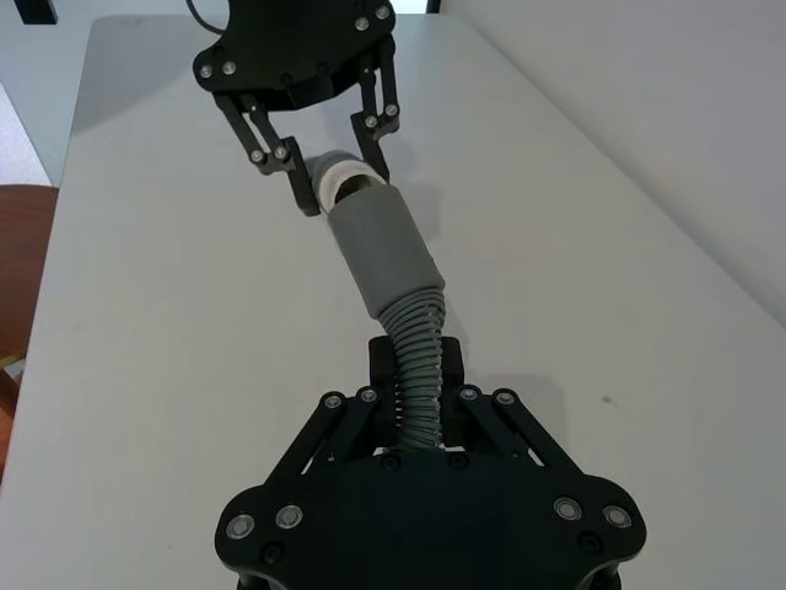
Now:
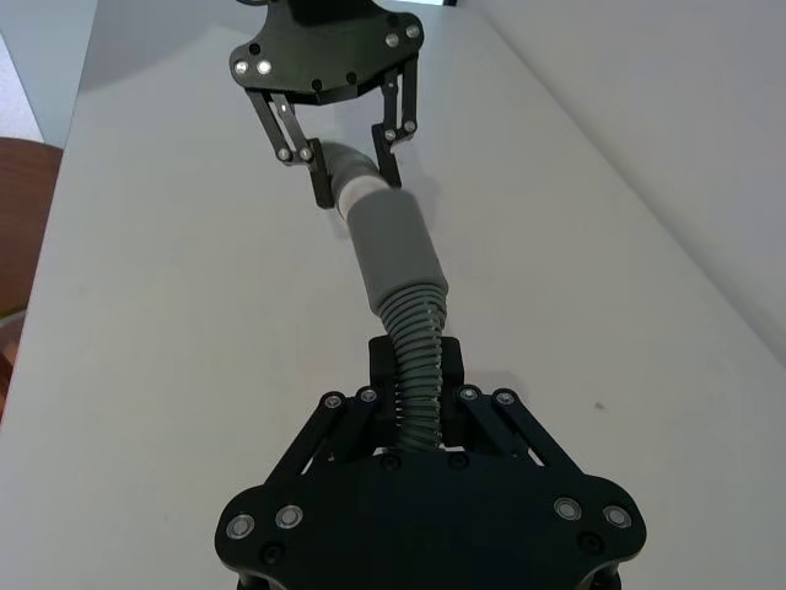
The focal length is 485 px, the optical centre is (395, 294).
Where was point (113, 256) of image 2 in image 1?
[110, 286]
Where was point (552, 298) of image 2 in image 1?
[553, 291]
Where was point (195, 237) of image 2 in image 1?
[190, 261]
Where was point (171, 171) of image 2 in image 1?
[164, 199]
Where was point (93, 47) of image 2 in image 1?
[85, 87]
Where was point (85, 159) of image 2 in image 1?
[80, 194]
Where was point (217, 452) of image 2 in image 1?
[221, 473]
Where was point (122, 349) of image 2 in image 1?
[122, 377]
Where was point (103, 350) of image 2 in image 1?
[104, 380]
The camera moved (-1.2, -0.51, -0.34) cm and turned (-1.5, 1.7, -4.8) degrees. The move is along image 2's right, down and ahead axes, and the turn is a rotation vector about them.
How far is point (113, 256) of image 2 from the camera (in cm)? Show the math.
Match in image 1: (110, 286)
Lens distortion: small
Without the rotation = (110, 286) rotated by (1.5, -1.7, 4.8) degrees = (92, 248)
Shift in x = 92 - 113 = -21 px
Pixels from centre = 92 - 395 = -303 px
Depth = (focal length · move right - pixels from centre · move ahead) / shift = (485 · (-1.2) - (-303) · (-0.34)) / (-21) = (-582 - 103.02) / (-21) = -685.02 / (-21) = 32.6 cm
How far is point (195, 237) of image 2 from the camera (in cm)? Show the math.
Match in image 1: (190, 261)
Lens distortion: small
Without the rotation = (190, 261) rotated by (1.5, -1.7, 4.8) degrees = (176, 230)
Shift in x = 176 - 195 = -19 px
Pixels from centre = 176 - 395 = -219 px
Depth = (focal length · move right - pixels from centre · move ahead) / shift = (485 · (-1.2) - (-219) · (-0.34)) / (-19) = (-582 - 74.46) / (-19) = -656.46 / (-19) = 34.6 cm
